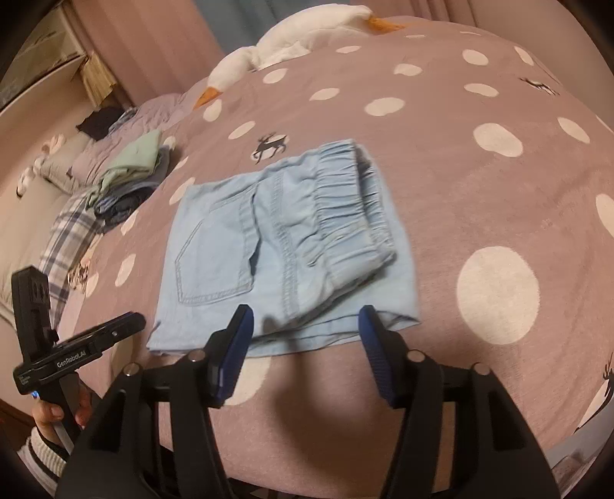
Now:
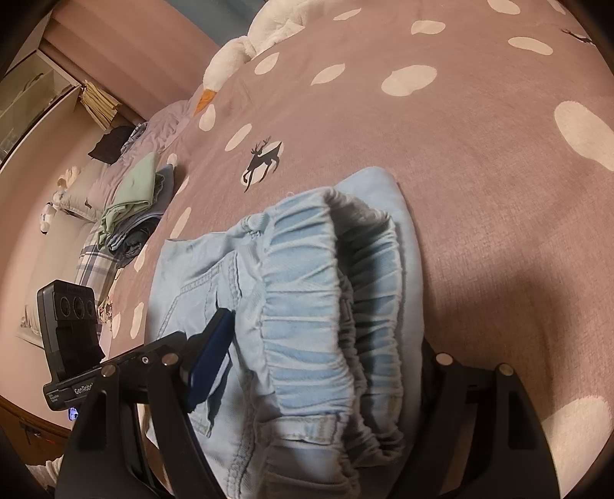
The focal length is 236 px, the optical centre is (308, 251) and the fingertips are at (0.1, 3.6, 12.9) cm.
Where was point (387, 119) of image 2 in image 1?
[367, 128]
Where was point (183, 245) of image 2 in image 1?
[210, 185]
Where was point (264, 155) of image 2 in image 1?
[271, 142]
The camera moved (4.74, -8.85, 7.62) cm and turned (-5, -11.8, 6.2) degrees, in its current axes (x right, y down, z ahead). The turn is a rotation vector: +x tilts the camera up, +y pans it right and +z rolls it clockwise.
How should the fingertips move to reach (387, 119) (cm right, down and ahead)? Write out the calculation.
Match in image 1: (367, 128)
Lens distortion: too large to triangulate
Depth ~ 17.0 cm
Right of the camera ~ 6.7 cm
Down from the camera ~ -11.2 cm
Offset = (right, down, depth) - fingertips = (6.7, -11.2, 17.0) - (0.1, 3.6, 12.9) = (6.6, -14.8, 4.1) cm
Between the fingers? no
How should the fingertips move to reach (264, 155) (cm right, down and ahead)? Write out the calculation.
Match in image 1: (271, 142)
Lens distortion: small
Corrected for the turn = (271, 142) rotated by (5, 11.8, -6.2) degrees = (306, 120)
Shift in x = 306 - 264 = 42 px
Pixels from centre = 306 - 308 = -2 px
Depth = (focal length * move right - pixels from centre * move ahead) / shift = (236 * 4.74 - (-2) * 7.62) / 42 = (1118.64 - (-15.24)) / 42 = 1133.88 / 42 = 27.0 cm
Right of the camera ~ -5.4 cm
Down from the camera ~ -11.9 cm
Offset = (right, down, depth) - fingertips = (-5.4, -11.9, 27.0) - (0.1, 3.6, 12.9) = (-5.5, -15.5, 14.1) cm
Between the fingers? no
